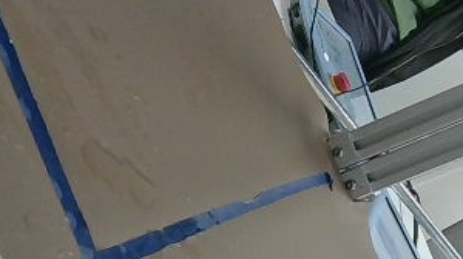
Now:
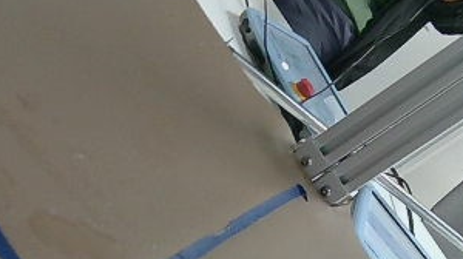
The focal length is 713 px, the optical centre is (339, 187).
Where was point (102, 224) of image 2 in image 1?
[145, 167]
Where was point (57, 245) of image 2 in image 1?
[102, 177]
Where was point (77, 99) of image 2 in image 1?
[141, 42]
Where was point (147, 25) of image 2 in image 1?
out of view
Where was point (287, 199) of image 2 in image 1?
[314, 184]
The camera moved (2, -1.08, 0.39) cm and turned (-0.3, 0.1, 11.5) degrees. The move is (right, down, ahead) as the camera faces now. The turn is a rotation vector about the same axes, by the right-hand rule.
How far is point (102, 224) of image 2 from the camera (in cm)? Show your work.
Same point in image 1: (145, 167)
Lens distortion: small
With the camera's turn undone = (145, 167) rotated by (0.3, -0.1, -11.5) degrees = (143, 203)
Parallax in x = 143 - 102 = 41 px
Pixels from centre = 143 - 339 = -196 px
Depth = (focal length * move right - pixels from centre * move ahead) / parallax = (713 * 2 - (-196) * 0.39) / 41 = (1426 - (-76.44)) / 41 = 1502.44 / 41 = 36.6 cm
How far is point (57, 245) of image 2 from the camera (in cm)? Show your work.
Same point in image 1: (102, 177)
Lens distortion: small
With the camera's turn undone = (102, 177) rotated by (0.3, -0.1, -11.5) degrees = (103, 221)
Parallax in x = 103 - 57 = 46 px
Pixels from centre = 103 - 339 = -236 px
Depth = (focal length * move right - pixels from centre * move ahead) / parallax = (713 * 2 - (-236) * 0.39) / 46 = (1426 - (-92.04)) / 46 = 1518.04 / 46 = 33.0 cm
